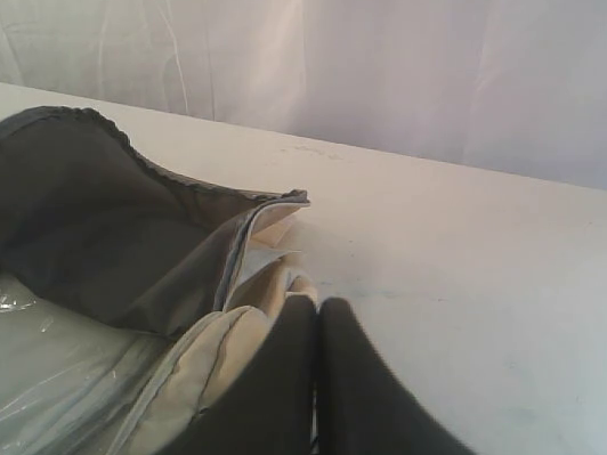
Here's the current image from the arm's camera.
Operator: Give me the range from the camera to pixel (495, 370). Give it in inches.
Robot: 21.0 in
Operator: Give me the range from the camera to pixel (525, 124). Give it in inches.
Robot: 30.2 in
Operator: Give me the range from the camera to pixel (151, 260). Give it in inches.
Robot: 20.6 in
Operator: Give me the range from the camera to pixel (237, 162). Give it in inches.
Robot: 29.9 in
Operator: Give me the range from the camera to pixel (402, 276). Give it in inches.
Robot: 24.2 in
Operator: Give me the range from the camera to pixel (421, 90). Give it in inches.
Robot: 30.5 in
